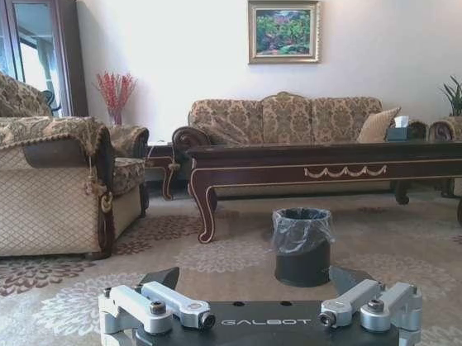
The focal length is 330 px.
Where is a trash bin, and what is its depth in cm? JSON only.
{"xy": [302, 239], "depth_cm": 120.3}
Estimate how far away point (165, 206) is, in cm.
273.9
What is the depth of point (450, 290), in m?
1.160
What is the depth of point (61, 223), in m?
1.483
